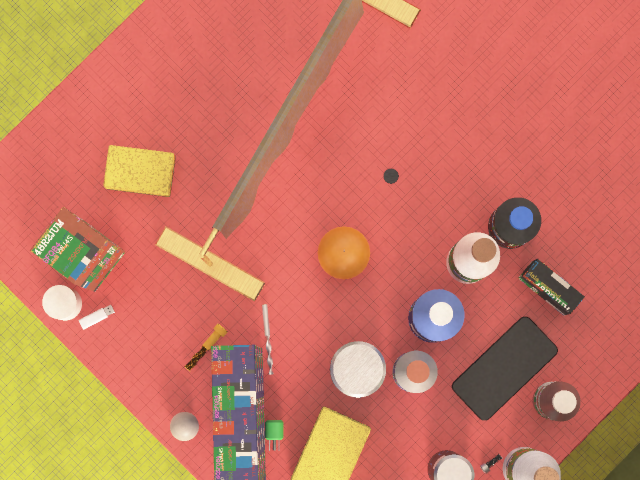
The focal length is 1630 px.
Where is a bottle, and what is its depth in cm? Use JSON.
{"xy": [436, 316], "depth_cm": 210.5}
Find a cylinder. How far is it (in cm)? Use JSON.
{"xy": [62, 302], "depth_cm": 221.9}
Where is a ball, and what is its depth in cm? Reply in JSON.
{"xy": [184, 426], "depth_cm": 221.8}
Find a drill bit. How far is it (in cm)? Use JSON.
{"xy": [267, 336], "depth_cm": 226.2}
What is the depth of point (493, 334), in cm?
226.8
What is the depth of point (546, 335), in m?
2.261
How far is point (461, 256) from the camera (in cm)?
211.9
